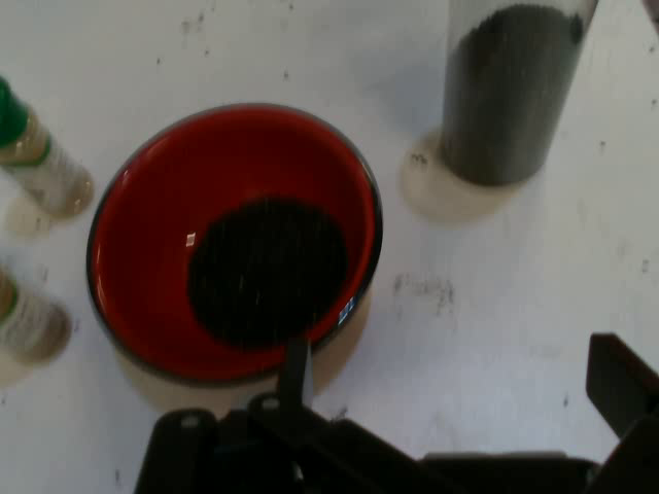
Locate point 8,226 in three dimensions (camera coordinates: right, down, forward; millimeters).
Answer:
(-212, -13, 415)

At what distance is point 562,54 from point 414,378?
0.578 ft

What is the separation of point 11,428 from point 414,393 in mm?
228

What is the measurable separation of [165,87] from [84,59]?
7.5 centimetres

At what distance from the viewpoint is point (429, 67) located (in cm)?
42.1

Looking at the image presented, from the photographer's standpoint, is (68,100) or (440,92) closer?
(440,92)

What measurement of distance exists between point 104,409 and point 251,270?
0.370 feet

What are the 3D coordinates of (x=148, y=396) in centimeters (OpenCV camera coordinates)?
(-10.2, 8.4, 35.2)

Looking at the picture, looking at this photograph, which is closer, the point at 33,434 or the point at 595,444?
the point at 595,444

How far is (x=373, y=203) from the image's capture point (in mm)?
315

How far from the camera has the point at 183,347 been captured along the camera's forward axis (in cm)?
33.4

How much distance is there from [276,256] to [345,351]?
6.9 centimetres

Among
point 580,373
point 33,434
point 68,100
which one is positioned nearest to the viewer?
point 580,373

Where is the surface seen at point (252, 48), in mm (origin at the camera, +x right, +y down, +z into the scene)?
(-55, -143, 450)

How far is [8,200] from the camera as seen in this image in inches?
16.70

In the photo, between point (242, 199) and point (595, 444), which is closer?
point (595, 444)

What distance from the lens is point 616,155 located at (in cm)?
37.1

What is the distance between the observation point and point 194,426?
121 mm

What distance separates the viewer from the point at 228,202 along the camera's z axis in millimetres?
382

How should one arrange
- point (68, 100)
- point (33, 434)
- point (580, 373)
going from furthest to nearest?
1. point (68, 100)
2. point (33, 434)
3. point (580, 373)

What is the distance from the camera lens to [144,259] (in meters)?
0.35

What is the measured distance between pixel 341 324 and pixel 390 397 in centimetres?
6.4

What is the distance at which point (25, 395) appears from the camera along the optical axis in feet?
1.19
